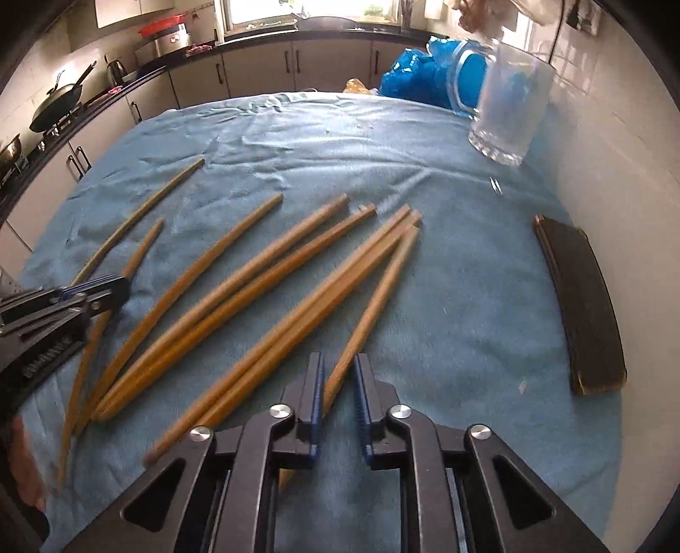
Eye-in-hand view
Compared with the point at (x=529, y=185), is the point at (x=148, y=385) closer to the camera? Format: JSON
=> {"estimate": true}
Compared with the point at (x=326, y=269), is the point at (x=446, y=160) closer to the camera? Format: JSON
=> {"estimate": false}
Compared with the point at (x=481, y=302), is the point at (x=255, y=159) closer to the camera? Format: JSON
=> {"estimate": false}
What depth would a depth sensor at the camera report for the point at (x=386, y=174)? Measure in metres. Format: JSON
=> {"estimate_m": 0.203}
